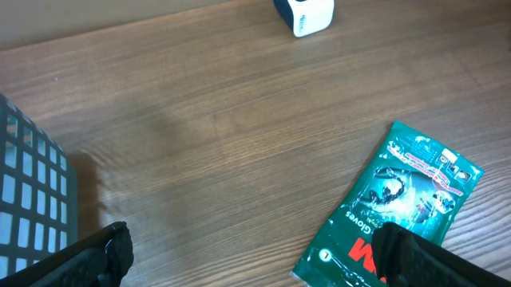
Distance of the green foil pouch from the gripper fingertips? About 34.8 centimeters
